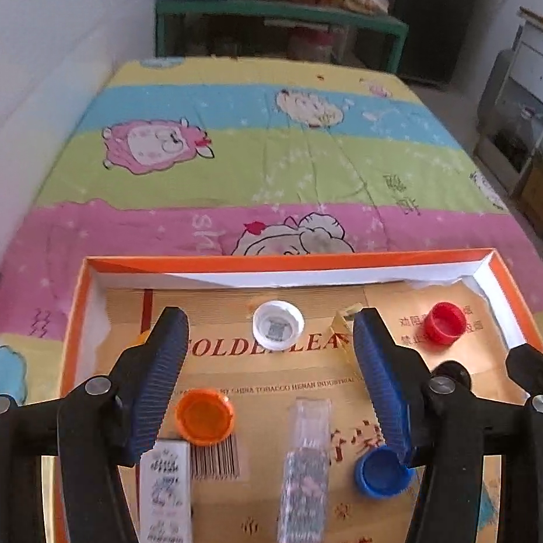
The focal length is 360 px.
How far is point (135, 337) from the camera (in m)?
0.20
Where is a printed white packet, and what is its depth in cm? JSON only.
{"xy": [166, 498], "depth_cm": 12.6}
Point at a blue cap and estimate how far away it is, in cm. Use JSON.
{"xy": [382, 470], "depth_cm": 14.8}
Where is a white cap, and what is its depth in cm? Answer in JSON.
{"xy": [278, 324], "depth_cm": 21.2}
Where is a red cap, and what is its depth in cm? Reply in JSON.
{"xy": [444, 322], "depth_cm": 23.0}
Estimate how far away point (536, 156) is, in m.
1.13
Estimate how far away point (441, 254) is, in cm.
24.3
